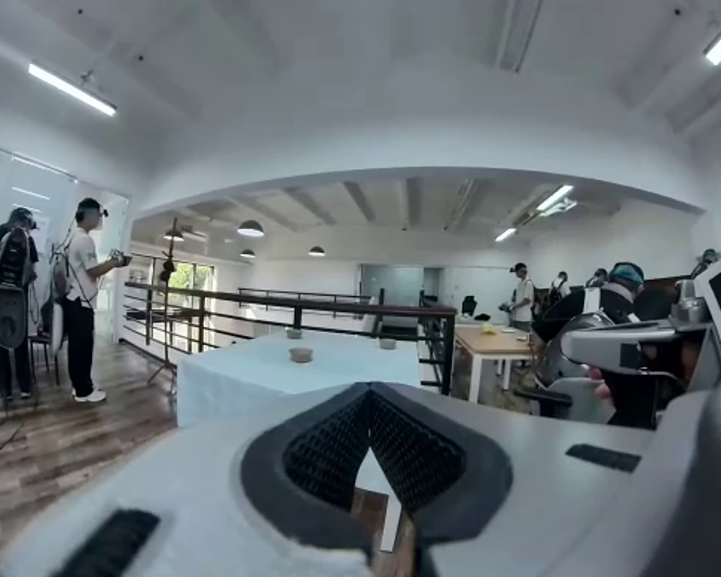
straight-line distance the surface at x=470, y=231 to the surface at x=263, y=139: 6.12 m
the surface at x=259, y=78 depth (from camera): 2.12 m
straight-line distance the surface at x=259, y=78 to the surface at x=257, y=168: 1.52 m
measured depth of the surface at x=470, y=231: 6.30 m
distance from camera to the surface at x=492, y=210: 5.30 m
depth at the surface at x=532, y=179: 1.54 m
